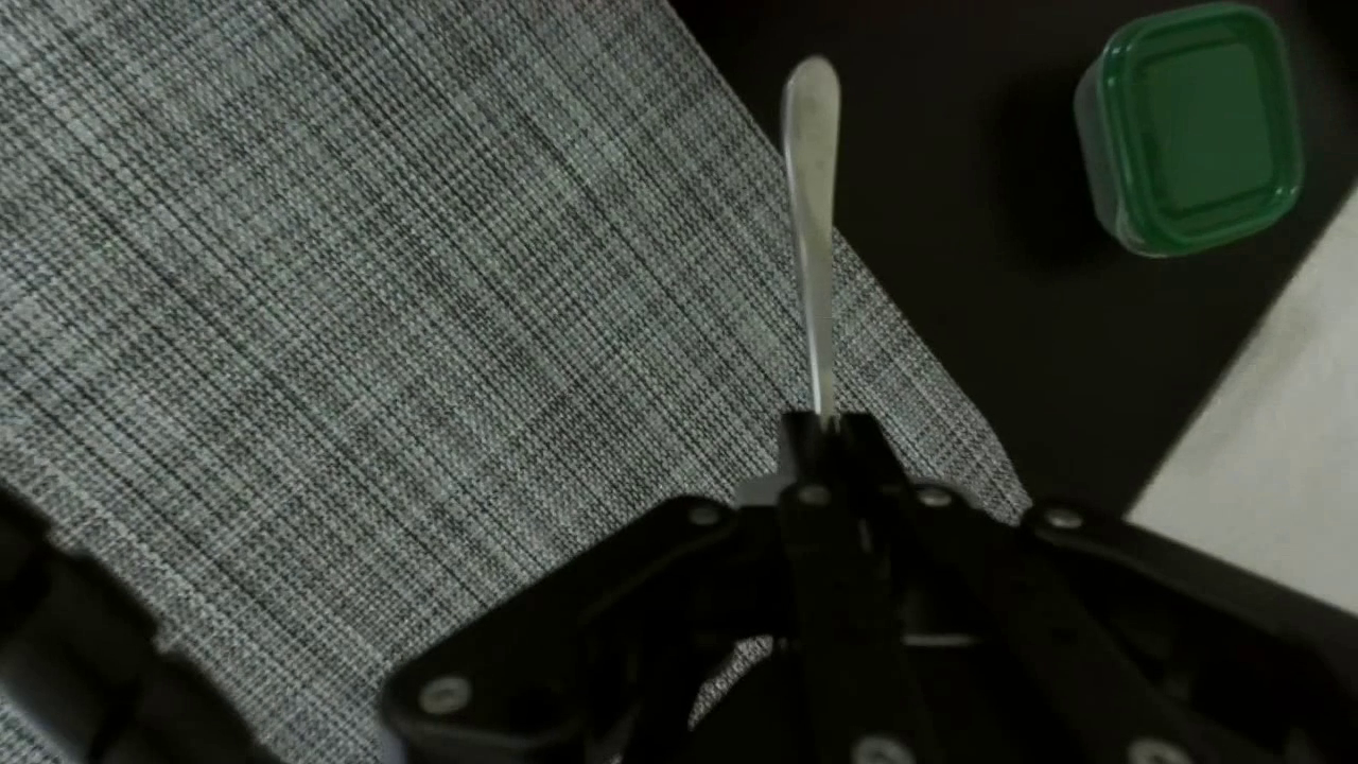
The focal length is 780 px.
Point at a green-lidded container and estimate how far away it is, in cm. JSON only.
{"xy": [1185, 107], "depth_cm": 29.6}
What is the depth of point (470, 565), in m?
0.255
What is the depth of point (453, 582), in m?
0.253
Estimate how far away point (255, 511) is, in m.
0.235
